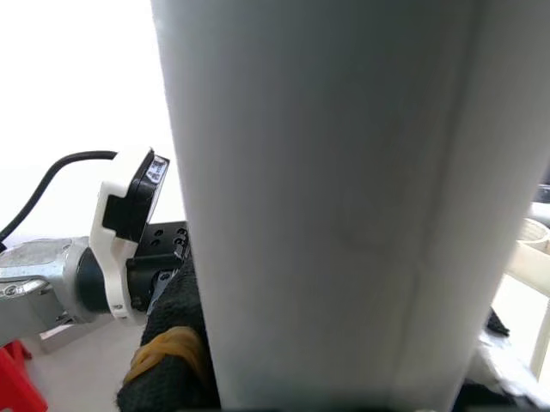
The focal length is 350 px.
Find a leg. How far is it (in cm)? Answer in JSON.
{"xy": [344, 197], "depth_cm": 4.5}
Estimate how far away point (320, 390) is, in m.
0.061
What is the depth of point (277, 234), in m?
0.050
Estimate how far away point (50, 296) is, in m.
0.210
